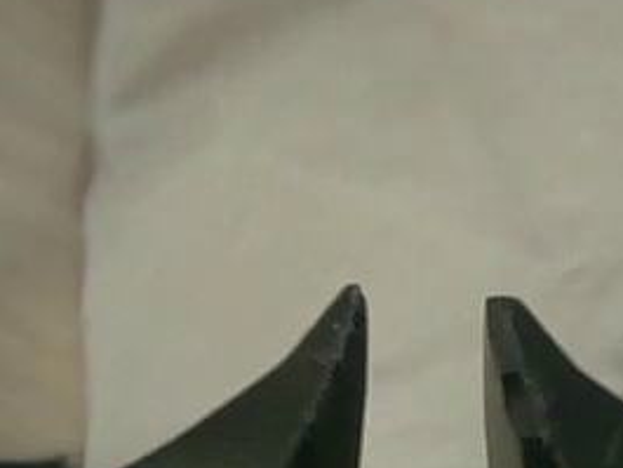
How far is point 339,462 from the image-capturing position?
0.12 meters

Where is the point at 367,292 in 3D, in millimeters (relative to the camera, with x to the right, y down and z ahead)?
(17, 17, 264)

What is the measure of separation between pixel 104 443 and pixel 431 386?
0.10m

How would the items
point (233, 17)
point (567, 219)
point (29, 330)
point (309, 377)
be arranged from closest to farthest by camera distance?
1. point (309, 377)
2. point (233, 17)
3. point (567, 219)
4. point (29, 330)

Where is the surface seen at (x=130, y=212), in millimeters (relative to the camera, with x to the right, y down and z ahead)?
(-46, -6, 249)

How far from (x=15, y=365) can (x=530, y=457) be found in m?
0.22

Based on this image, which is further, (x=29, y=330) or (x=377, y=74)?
(x=29, y=330)

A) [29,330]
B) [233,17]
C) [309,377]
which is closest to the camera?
[309,377]

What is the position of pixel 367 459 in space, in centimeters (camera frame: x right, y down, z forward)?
(1.9, 7.4, 30.6)

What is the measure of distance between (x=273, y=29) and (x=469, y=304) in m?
0.10

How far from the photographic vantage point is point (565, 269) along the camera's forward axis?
260 millimetres

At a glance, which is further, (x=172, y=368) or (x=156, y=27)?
(x=172, y=368)

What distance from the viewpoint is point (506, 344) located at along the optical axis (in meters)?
0.12

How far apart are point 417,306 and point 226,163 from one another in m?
0.07

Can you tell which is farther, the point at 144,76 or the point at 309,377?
the point at 144,76

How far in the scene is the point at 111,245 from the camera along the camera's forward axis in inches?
10.03

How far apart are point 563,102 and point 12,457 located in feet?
0.65

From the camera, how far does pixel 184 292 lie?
0.866 feet

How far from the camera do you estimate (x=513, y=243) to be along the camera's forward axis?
254 millimetres

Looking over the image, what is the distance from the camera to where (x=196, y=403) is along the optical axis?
0.950 feet

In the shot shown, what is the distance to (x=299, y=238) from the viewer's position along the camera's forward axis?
0.25 metres

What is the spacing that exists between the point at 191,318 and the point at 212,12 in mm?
93

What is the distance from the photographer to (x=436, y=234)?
25.2 cm
